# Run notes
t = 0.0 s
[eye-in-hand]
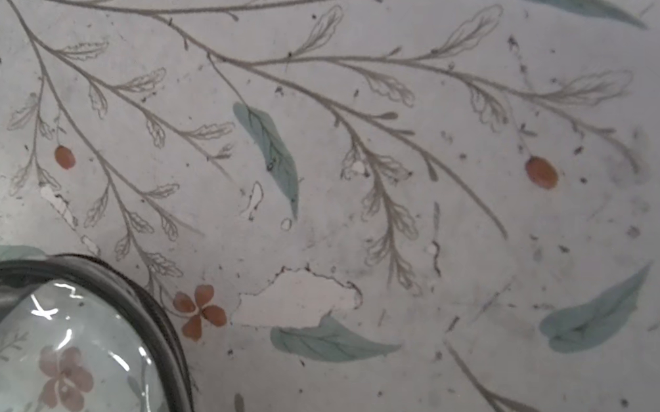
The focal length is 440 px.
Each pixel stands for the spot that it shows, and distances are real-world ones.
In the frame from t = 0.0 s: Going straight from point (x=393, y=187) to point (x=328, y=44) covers 4.1 cm.
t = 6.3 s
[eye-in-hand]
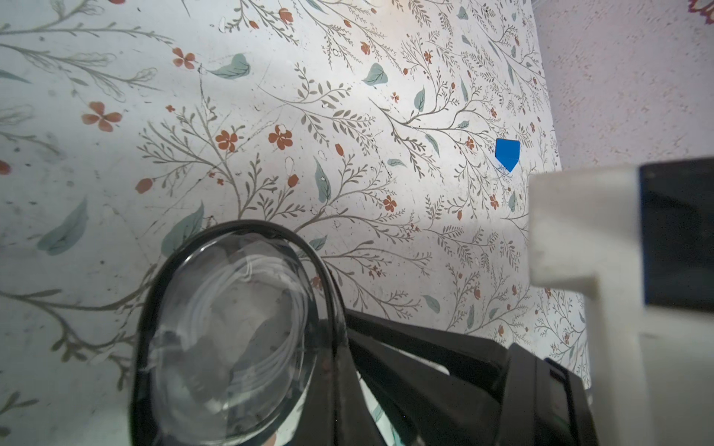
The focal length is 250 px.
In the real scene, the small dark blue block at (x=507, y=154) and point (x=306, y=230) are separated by 32.3 cm, point to point.
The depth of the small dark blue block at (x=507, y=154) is 34.5 cm.
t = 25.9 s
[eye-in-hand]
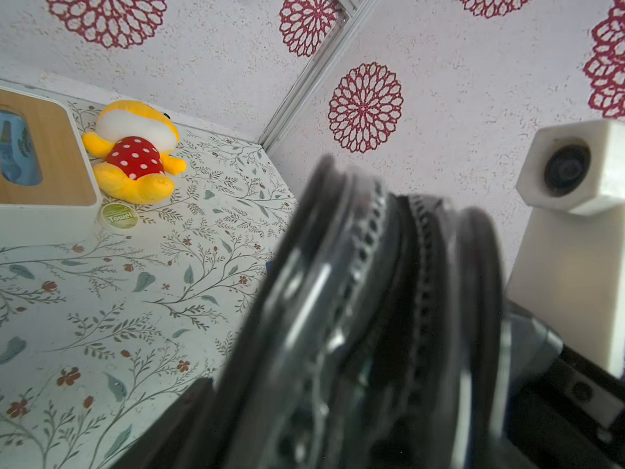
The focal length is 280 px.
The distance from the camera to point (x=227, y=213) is 56.4 cm.
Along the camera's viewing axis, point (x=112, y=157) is 41.1 cm out.
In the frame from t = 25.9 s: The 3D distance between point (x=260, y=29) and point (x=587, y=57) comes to 62.7 cm.
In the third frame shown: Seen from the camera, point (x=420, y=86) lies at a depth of 63.2 cm.
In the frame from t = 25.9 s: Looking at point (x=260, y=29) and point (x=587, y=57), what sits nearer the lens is point (x=587, y=57).
